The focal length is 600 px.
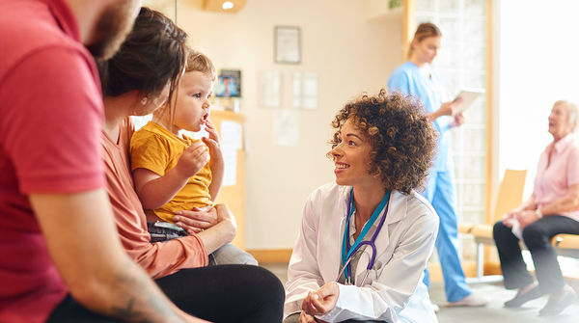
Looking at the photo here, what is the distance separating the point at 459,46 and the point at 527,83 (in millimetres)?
654

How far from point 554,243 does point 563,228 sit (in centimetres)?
11

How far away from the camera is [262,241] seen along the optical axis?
571 cm

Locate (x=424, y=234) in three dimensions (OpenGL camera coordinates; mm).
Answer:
(393, -214, -1756)

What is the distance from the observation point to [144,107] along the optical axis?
1316 mm

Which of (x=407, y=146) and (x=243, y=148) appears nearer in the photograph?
(x=407, y=146)

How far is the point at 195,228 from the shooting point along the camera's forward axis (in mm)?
1550

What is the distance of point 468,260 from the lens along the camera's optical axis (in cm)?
499

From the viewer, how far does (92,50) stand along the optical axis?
99 cm

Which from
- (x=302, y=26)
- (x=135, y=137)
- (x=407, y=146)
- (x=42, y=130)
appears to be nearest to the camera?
(x=42, y=130)

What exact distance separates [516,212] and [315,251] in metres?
2.57

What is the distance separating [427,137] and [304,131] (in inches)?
153

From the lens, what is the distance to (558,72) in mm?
4793

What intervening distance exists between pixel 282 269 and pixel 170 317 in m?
4.51

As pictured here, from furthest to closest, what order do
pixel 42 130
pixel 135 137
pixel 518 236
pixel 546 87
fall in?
pixel 546 87
pixel 518 236
pixel 135 137
pixel 42 130

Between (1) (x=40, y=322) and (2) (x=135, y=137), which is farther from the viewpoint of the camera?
(2) (x=135, y=137)

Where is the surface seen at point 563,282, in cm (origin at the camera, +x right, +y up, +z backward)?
(168, -75, -369)

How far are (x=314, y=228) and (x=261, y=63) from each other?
394 centimetres

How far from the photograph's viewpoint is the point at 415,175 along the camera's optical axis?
187 cm

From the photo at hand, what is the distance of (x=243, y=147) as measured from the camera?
5.20 metres

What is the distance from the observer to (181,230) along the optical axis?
1.56 m

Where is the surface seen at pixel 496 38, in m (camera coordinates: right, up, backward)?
(1.70, 1.01, -4.93)

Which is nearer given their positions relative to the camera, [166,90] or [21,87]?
[21,87]
